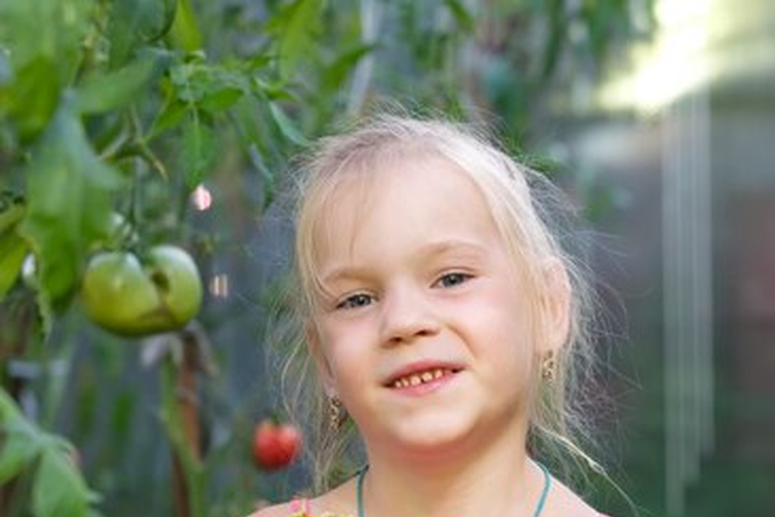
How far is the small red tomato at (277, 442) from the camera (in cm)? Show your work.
Opposite edges: (251, 444), (303, 444)
Real span ≈ 5.5 cm
Apparent span = 303 - 251 = 52 px
Focal length ≈ 2000 px
Distance = focal length * real span / apparent span = 2000 * 5.5 / 52 = 211.5 cm
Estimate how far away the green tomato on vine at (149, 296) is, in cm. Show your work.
Opposite edges: (80, 290), (203, 291)
Real span ≈ 9.6 cm
Apparent span = sqrt((203 - 80)^2 + (291 - 290)^2) = 123 px
Distance = focal length * real span / apparent span = 2000 * 9.6 / 123 = 156.1 cm
